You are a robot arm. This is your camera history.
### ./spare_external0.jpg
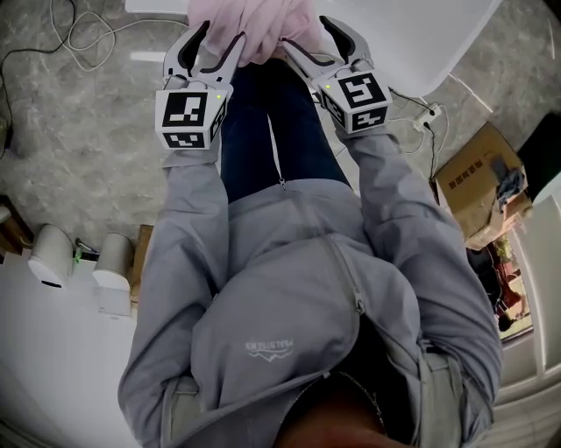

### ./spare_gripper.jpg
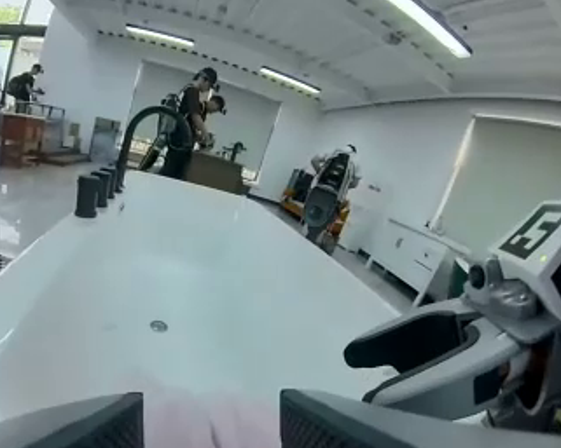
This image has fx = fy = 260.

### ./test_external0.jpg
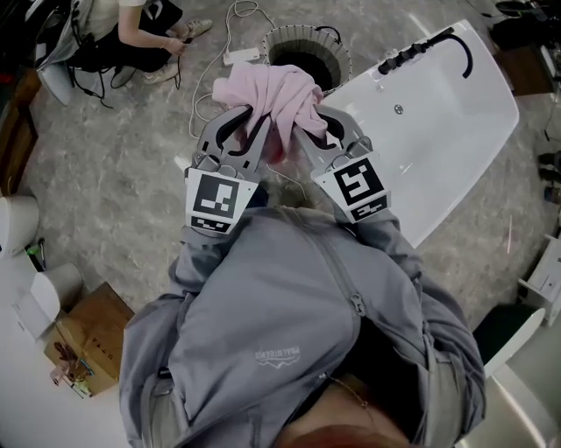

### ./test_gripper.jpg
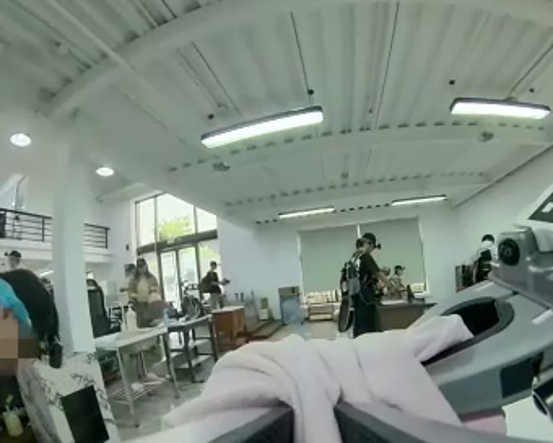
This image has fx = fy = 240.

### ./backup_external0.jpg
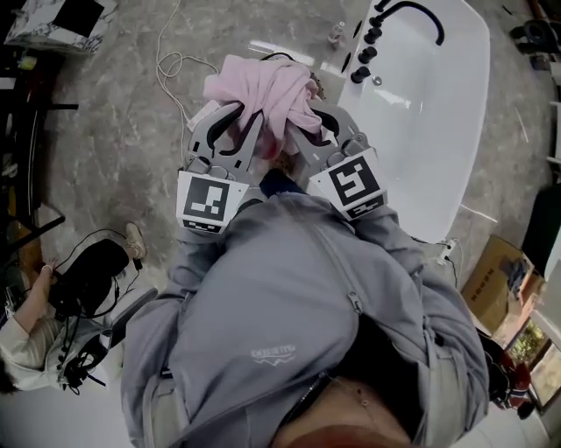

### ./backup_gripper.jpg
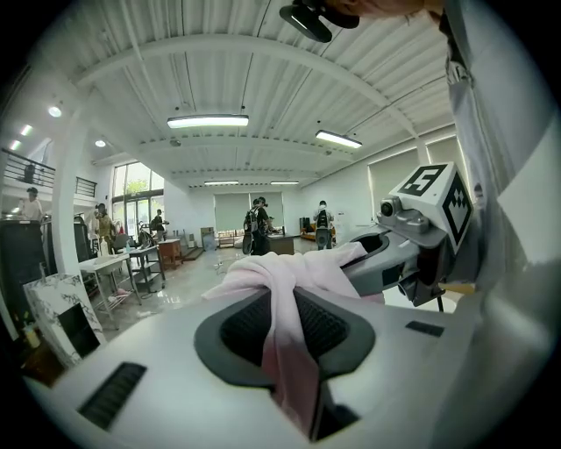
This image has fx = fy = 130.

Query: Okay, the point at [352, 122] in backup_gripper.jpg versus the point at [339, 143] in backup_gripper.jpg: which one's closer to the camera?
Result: the point at [352, 122] in backup_gripper.jpg
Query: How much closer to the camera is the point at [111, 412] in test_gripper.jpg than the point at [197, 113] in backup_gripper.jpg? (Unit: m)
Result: 0.26 meters
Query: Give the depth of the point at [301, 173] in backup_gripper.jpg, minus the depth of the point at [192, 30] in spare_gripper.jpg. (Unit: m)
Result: 0.99 meters
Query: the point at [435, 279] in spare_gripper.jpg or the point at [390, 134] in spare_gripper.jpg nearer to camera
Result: the point at [435, 279] in spare_gripper.jpg
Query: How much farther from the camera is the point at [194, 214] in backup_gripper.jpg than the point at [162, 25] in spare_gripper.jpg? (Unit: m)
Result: 0.64 meters
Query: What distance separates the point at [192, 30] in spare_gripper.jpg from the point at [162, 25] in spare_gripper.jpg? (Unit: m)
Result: around 0.52 meters
